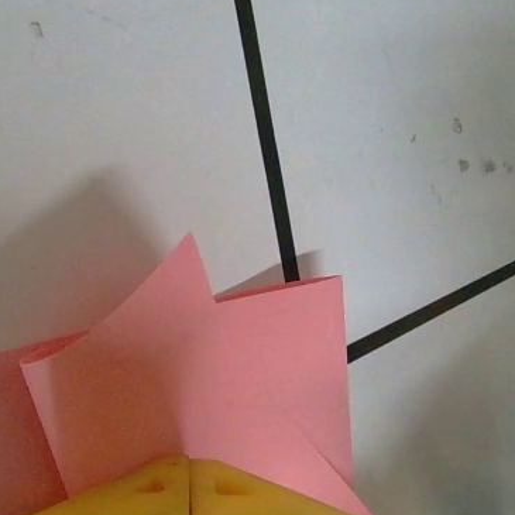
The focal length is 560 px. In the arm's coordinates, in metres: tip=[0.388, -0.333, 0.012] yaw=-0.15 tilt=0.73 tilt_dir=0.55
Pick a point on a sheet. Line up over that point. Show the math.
Sheet: at (205, 366)
Spot straight below the gripper: (176, 483)
Offset right in the picture ≈ 0.004 m
Offset up in the picture ≈ 0.021 m
Picture right, in the arm's axes = (cos(yaw), sin(yaw)) = (cos(-0.15), sin(-0.15)) = (0.989, -0.149)
Picture up, in the arm's axes = (-sin(yaw), cos(yaw)) = (0.149, 0.989)
Move = offset right · picture right + offset up · picture up = 0.004 · (0.989, -0.149) + 0.021 · (0.149, 0.989) = (0.007, 0.020) m
New position = tip + move = (0.388, -0.333) + (0.007, 0.020) = (0.395, -0.313) m
Length of the move = √(0.007² + 0.020²) = 0.021 m
Lined up before moving (within 0.02 m)? 0.021 ≥ 0.02, so no
